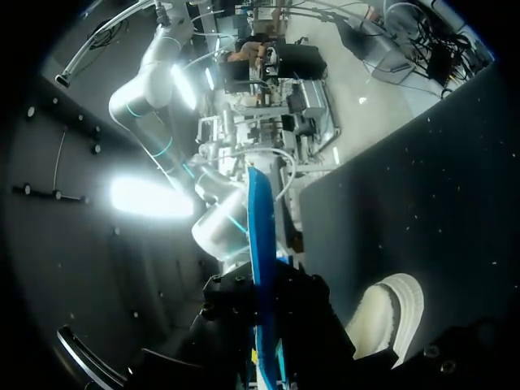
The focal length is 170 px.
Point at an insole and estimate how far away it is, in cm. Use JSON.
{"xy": [258, 236], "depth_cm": 8.4}
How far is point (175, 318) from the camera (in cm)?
312.5
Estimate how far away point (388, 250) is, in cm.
17.8
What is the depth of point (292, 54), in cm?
138.2
